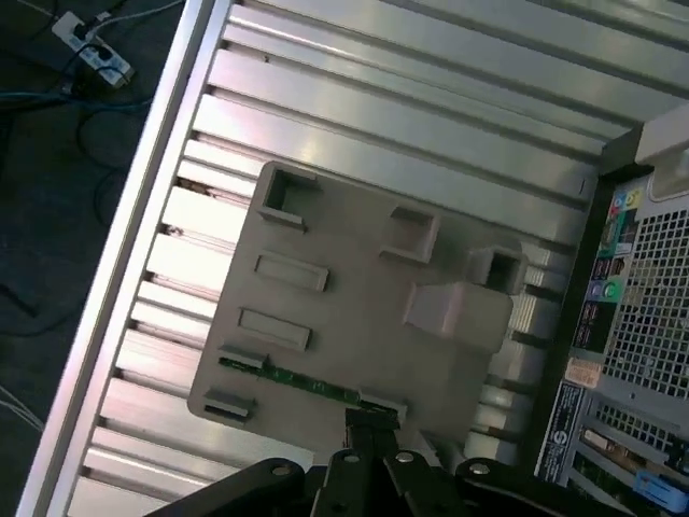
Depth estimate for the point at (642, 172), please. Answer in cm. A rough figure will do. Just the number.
30
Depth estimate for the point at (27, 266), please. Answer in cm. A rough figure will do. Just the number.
113
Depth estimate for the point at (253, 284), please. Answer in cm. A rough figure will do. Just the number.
33
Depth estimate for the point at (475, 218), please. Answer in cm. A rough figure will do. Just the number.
35
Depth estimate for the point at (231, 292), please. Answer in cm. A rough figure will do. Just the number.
33
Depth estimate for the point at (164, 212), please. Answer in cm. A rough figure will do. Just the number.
34
